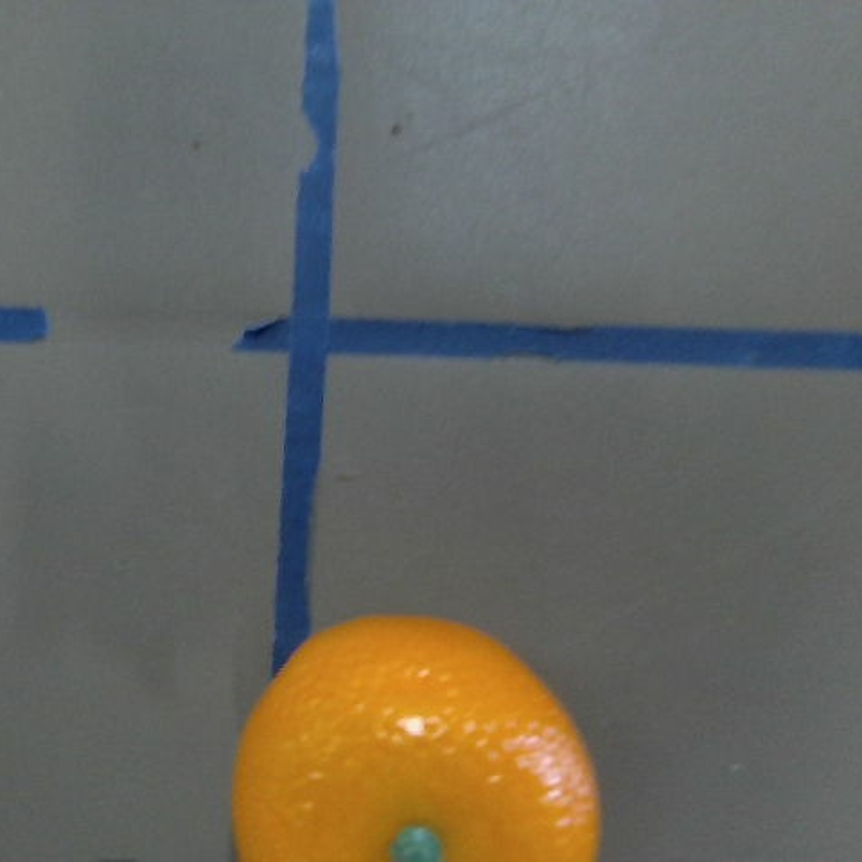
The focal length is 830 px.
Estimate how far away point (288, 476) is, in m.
0.219
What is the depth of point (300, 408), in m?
0.220
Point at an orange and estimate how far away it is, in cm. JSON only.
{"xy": [403, 740], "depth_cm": 16.4}
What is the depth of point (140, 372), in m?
0.225
